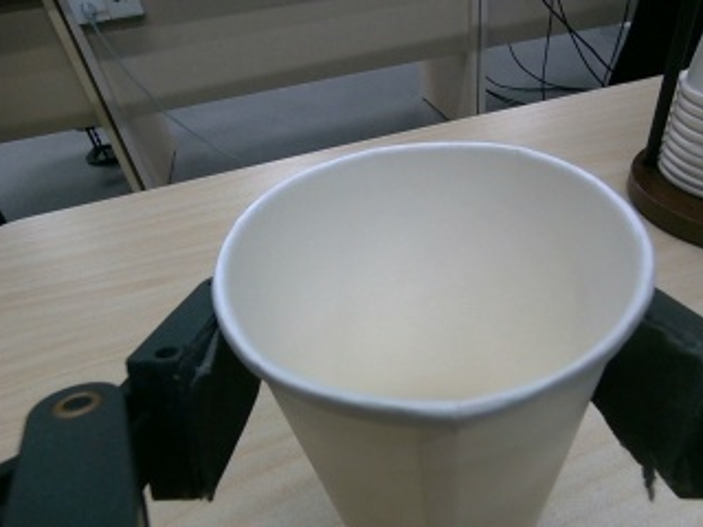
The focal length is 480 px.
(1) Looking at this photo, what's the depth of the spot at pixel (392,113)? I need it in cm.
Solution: That's 215.7 cm.
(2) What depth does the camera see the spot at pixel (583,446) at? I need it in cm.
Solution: It's roughly 14.1 cm from the lens.
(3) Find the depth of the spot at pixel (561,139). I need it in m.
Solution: 0.304 m.
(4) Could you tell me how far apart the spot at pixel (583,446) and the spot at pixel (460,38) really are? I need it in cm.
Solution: Just about 168.1 cm.
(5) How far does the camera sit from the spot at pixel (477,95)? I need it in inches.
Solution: It's 68.0 in away.
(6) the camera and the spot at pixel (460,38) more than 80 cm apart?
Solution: yep
